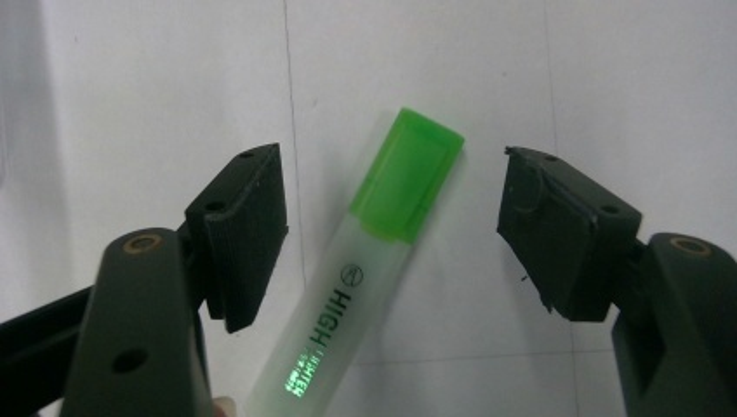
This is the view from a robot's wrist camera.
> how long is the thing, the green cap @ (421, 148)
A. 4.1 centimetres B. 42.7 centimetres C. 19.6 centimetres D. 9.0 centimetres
A
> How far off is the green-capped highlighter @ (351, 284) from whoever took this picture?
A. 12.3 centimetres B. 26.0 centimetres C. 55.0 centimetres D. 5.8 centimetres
A
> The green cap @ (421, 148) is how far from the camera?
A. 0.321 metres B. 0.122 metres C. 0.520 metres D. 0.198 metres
B
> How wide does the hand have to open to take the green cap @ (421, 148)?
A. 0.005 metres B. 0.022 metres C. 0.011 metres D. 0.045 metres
B
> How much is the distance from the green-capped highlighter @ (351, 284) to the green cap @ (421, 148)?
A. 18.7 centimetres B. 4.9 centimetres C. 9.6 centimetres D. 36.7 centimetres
B
